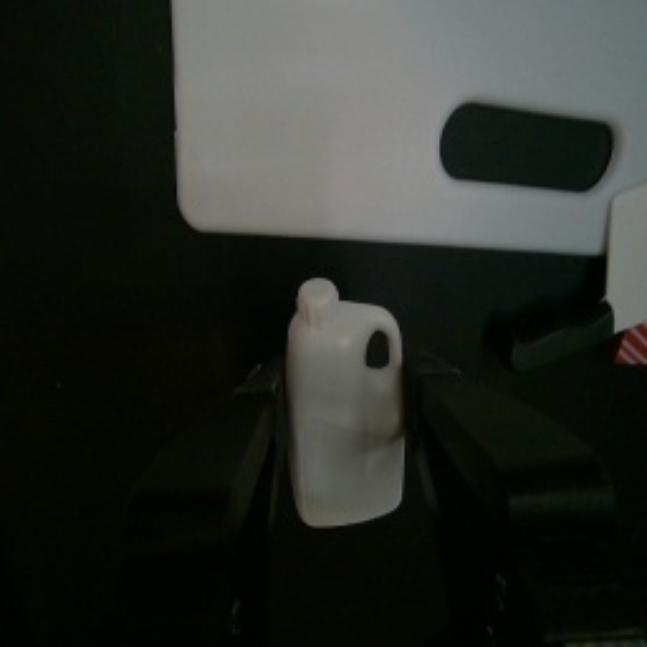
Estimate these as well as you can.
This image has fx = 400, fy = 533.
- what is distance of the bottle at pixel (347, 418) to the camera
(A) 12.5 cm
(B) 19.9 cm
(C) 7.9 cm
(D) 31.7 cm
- A
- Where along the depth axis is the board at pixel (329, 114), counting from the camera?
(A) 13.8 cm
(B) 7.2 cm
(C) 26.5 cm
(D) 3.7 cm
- A
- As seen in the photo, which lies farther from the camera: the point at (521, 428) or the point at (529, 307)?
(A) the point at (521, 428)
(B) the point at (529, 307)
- B
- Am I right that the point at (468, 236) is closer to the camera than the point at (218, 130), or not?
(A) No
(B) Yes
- A
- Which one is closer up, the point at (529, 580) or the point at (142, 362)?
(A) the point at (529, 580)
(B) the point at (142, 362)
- A
